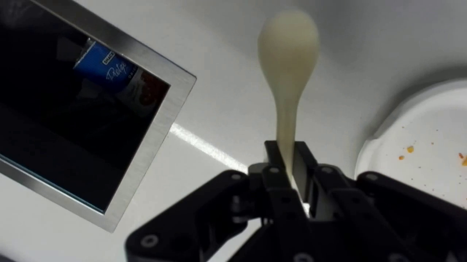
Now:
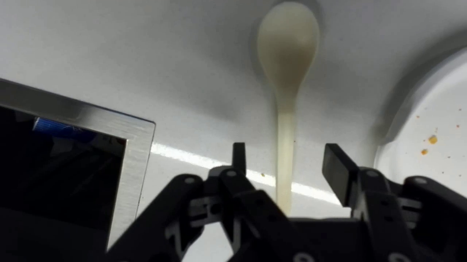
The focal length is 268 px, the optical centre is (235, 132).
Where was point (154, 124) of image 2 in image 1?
[195, 79]
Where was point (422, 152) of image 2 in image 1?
[400, 157]
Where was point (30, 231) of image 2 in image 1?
[58, 147]
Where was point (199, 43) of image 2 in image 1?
[248, 23]
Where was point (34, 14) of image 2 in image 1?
out of view
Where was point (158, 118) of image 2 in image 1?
[199, 75]
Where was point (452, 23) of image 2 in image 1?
[446, 59]
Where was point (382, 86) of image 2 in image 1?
[381, 94]
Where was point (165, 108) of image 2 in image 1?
[206, 68]
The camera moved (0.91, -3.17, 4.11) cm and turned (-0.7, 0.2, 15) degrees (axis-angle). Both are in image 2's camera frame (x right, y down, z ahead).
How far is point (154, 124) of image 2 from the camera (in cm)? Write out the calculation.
In image 1: (195, 79)
Lens distortion: small
Without the rotation = (195, 79) rotated by (0.7, -0.2, -15) degrees = (181, 88)
Disparity in y = 88 - 124 = -36 px
Pixels from centre = 88 - 132 = -44 px
Depth = (focal length × move down - pixels from centre × move ahead) / disparity = (268 × (-3.17) - (-44) × 4.11) / (-36) = (-849.56 - (-180.84)) / (-36) = -668.72 / (-36) = 18.6 cm
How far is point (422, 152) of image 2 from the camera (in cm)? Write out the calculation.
In image 1: (400, 157)
Lens distortion: small
Without the rotation = (400, 157) rotated by (0.7, -0.2, -15) degrees = (399, 110)
Disparity in y = 110 - 152 = -42 px
Pixels from centre = 110 - 132 = -22 px
Depth = (focal length × move down - pixels from centre × move ahead) / disparity = (268 × (-3.17) - (-22) × 4.11) / (-42) = (-849.56 - (-90.42)) / (-42) = -759.14 / (-42) = 18.1 cm
